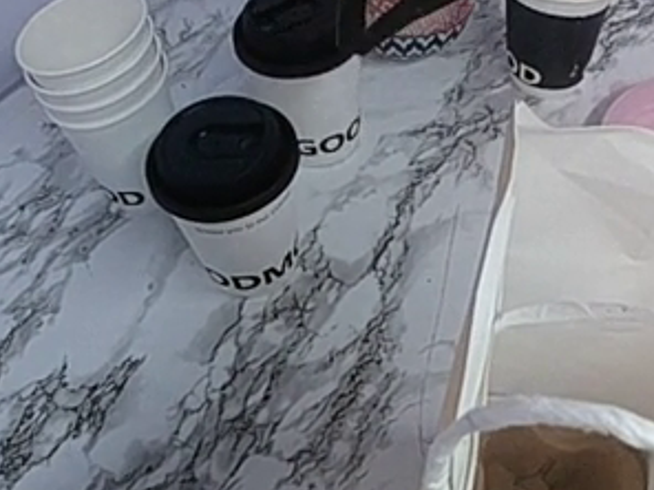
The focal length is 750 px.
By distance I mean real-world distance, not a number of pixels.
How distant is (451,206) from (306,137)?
11.4 cm

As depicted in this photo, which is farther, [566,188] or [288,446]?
[288,446]

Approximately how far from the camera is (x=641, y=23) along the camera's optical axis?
0.638 meters

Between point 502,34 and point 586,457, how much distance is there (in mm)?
397

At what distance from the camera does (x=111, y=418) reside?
455mm

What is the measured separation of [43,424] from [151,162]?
0.188m

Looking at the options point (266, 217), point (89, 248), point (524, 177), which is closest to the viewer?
point (524, 177)

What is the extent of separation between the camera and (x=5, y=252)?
54.4 cm

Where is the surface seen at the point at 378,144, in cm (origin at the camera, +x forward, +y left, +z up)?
(56.5, -3.9, 7.7)

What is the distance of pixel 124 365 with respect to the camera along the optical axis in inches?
18.74

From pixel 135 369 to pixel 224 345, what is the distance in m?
0.061

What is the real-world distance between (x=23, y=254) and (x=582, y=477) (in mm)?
424

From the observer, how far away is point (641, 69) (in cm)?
60.1

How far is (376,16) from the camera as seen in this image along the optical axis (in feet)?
1.189

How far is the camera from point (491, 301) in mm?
180

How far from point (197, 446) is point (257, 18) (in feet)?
0.905

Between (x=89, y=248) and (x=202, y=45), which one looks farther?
(x=202, y=45)

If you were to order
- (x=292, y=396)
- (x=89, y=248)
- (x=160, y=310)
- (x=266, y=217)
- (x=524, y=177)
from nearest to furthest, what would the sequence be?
(x=524, y=177) < (x=266, y=217) < (x=292, y=396) < (x=160, y=310) < (x=89, y=248)

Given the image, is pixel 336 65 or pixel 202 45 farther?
pixel 202 45

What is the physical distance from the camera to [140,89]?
451 millimetres

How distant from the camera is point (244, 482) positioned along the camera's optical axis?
1.388ft

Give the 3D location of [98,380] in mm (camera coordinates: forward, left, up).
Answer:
(471, 151, -88)

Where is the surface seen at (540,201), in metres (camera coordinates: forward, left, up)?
(0.218, -0.064, 0.014)
